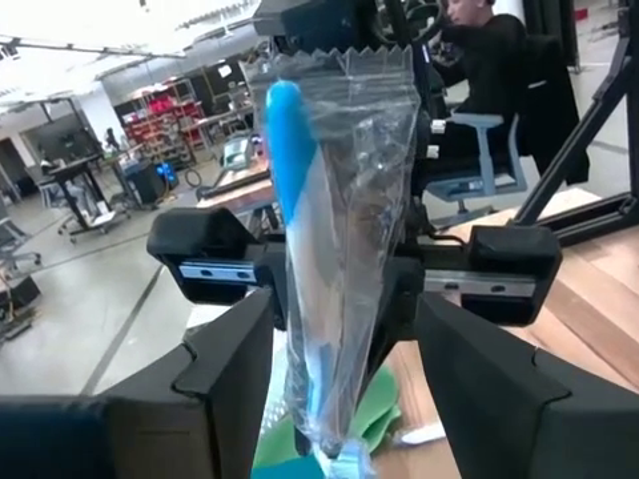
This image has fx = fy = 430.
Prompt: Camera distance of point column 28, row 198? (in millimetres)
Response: 5347 millimetres

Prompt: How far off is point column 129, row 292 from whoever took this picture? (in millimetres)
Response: 3793 millimetres

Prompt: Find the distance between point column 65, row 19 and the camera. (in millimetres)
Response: 4741 millimetres

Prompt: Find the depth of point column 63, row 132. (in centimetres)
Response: 524.2 centimetres

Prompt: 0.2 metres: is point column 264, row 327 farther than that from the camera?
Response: No

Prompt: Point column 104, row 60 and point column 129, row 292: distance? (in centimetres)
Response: 306.3 centimetres

